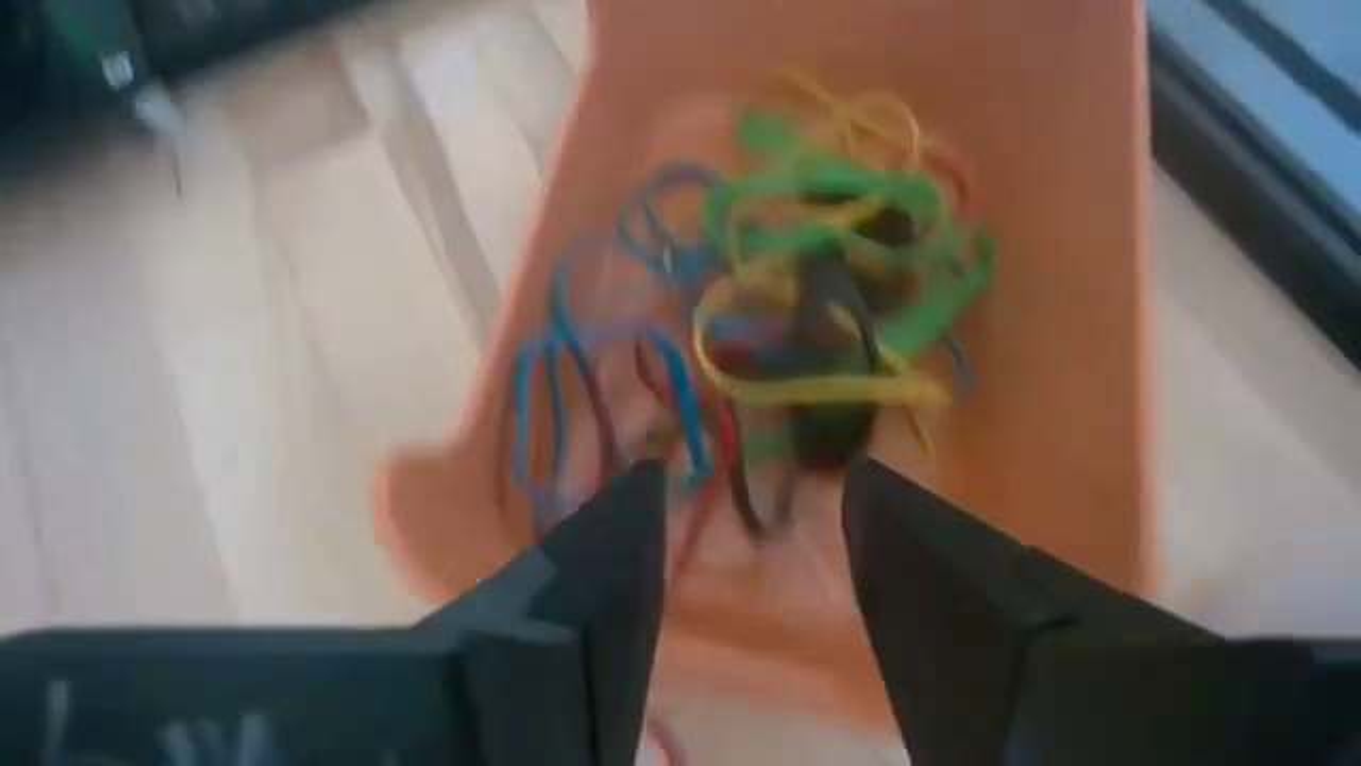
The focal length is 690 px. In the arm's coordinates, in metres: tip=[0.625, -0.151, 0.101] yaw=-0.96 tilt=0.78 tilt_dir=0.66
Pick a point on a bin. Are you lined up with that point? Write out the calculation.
Bin: pixel (1064, 320)
Going straight down, the gripper lands at: (728, 582)
Offset right in the picture ≈ 0.079 m
Offset up in the picture ≈ 0.052 m
Picture right, in the arm's axes = (cos(yaw), sin(yaw)) = (cos(-0.96), sin(-0.96)) = (0.574, -0.819)
Picture up, in the arm's axes = (-sin(yaw), cos(yaw)) = (0.819, 0.574)
Move = offset right × picture right + offset up × picture up = 0.079 × (0.574, -0.819) + 0.052 × (0.819, 0.574) = (0.088, -0.035) m
Target = tip + move = (0.625, -0.151) + (0.088, -0.035) = (0.713, -0.186) m
Length of the move = √(0.088² + (-0.035)²) = 0.095 m
Lined up (within 0.02 m)? 0.095 ≥ 0.02, so no
